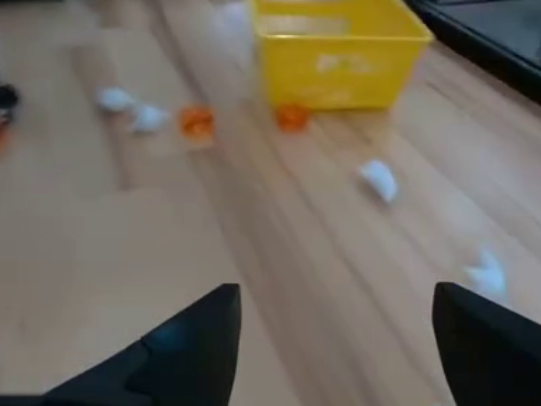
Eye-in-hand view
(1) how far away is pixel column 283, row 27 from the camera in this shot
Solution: Close to 40.4 centimetres.
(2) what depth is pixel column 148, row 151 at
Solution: Pixel column 148, row 151 sits about 28.0 centimetres away.
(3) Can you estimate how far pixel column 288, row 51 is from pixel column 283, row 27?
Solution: roughly 13.4 centimetres
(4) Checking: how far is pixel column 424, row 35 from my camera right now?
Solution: The camera is 29.1 centimetres from pixel column 424, row 35.
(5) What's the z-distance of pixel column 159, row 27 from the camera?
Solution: 42.7 centimetres from the camera.
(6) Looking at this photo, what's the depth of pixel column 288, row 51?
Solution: It's 28.4 centimetres away.
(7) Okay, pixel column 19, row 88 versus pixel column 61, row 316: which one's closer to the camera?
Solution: Pixel column 61, row 316 is closer to the camera.
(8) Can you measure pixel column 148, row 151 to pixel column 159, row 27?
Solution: It comes to 19.7 centimetres.
